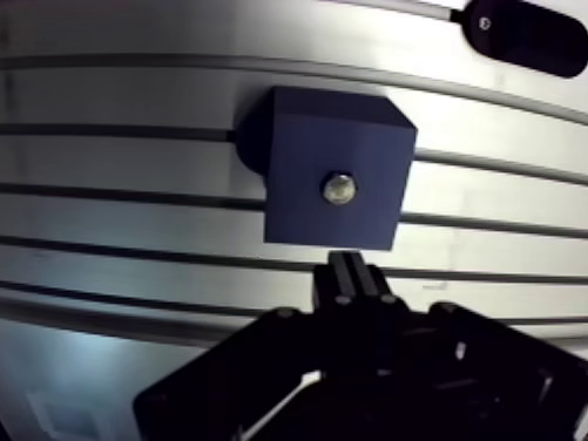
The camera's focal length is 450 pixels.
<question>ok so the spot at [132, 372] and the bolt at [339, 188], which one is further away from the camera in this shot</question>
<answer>spot at [132, 372]</answer>
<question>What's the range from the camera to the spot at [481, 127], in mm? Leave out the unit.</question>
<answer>295</answer>
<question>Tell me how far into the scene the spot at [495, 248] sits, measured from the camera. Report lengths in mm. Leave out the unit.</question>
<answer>345</answer>
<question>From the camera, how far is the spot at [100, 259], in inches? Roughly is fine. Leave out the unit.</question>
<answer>13</answer>
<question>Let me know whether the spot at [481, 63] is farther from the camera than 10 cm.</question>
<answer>yep</answer>
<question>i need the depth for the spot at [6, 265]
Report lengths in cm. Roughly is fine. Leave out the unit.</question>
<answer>34</answer>
